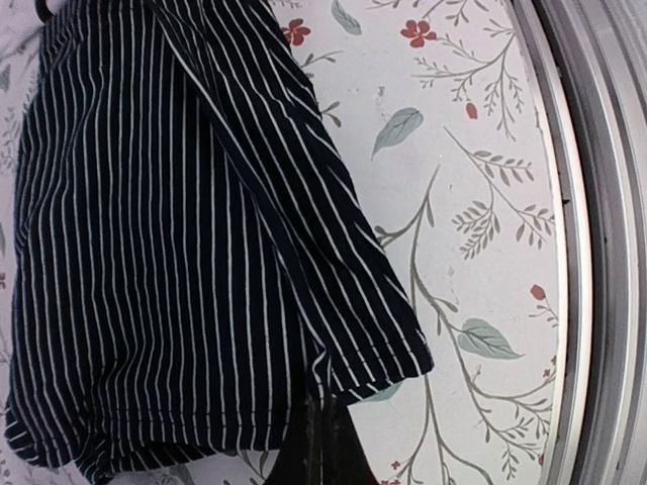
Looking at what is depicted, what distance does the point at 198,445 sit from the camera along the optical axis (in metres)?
0.124

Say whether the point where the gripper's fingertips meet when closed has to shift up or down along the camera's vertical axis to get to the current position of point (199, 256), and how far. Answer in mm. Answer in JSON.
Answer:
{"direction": "up", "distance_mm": 44}

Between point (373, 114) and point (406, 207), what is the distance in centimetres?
4.4

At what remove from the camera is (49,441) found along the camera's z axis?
0.121m

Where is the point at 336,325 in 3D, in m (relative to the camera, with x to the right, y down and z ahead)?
(0.006, 0.033, 0.127)

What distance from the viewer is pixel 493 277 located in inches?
5.24

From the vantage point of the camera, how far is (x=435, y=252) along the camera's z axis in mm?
136

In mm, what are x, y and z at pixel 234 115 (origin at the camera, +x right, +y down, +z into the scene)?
(-36, -51, 136)

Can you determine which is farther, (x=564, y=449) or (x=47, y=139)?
(x=47, y=139)

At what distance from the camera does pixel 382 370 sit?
0.127 metres

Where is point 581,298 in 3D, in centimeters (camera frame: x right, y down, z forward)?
(12.9, 3.0, 13.6)

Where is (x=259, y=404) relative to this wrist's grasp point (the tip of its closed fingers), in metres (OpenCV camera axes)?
(-0.025, 0.015, 0.032)

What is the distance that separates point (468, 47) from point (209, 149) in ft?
0.443

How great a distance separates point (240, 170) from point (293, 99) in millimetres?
39

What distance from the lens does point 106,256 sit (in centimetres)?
14.0

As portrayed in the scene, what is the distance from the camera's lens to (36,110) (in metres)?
0.154

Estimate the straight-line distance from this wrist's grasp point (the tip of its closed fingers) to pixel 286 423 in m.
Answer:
0.043

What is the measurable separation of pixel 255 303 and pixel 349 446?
7.4 cm

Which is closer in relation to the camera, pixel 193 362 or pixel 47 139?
pixel 193 362

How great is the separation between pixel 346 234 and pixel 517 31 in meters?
0.150

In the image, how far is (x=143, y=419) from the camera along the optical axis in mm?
125

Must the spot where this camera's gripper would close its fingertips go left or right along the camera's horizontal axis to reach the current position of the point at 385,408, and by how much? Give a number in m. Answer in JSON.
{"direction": "right", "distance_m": 0.027}

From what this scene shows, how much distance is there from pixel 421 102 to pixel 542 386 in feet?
0.466

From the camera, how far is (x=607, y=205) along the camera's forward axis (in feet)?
0.464
